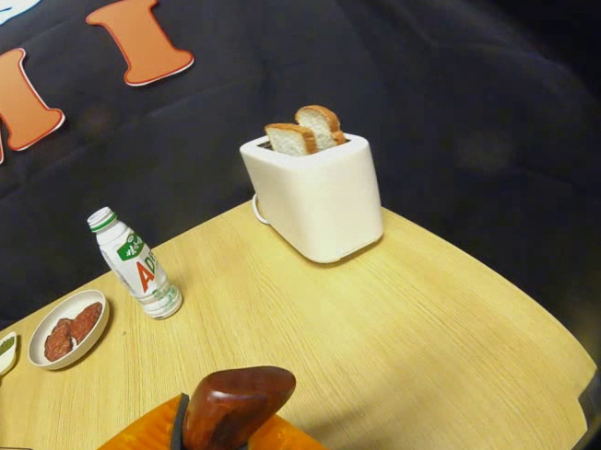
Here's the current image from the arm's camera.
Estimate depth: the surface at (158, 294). 0.365 m
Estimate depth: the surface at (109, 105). 0.511 m
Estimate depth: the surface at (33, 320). 0.464 m
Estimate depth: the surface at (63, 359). 0.296 m
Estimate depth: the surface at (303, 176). 0.330 m
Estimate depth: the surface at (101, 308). 0.424 m
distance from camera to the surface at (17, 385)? 0.269 m
